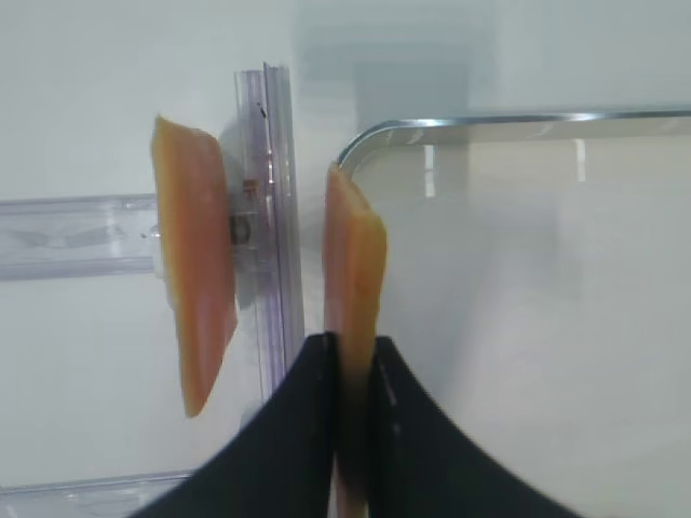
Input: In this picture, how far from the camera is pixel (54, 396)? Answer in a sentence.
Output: The estimated depth of pixel (54, 396) from the camera is 25.0 cm.
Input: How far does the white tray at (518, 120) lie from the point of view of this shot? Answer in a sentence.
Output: The depth at the white tray at (518, 120) is 22.3 cm.
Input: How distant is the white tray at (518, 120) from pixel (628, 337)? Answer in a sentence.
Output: The distance from pixel (628, 337) to the white tray at (518, 120) is 12.9 cm.
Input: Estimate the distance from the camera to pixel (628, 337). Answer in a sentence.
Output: The depth at pixel (628, 337) is 26.7 cm.
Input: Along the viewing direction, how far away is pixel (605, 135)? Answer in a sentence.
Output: The camera is separated from pixel (605, 135) by 24.2 cm.
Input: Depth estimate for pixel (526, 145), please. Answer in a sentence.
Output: Relative to the camera, pixel (526, 145) sits at a depth of 24.4 cm.
